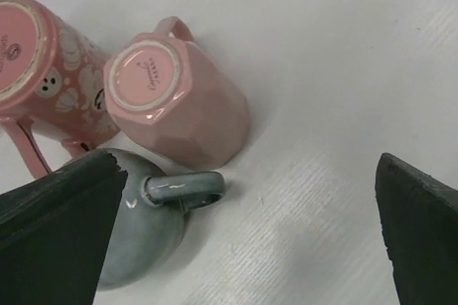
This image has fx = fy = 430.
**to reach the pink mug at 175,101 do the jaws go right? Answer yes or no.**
No

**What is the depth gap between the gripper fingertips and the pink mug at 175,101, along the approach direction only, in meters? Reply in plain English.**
Ignoring sideways offset, the pink mug at 175,101 is ahead of the fingertips along the gripper's pointing direction by 0.083 m.

